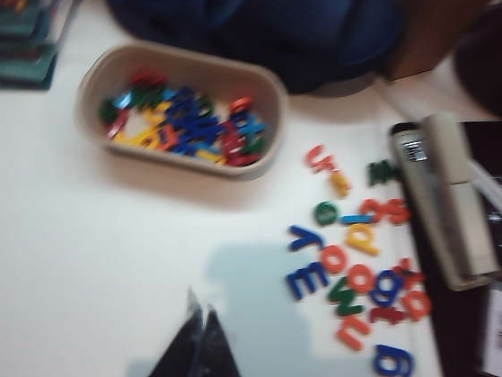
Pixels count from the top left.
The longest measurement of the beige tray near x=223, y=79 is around 19cm.
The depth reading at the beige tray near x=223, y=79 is 41cm.
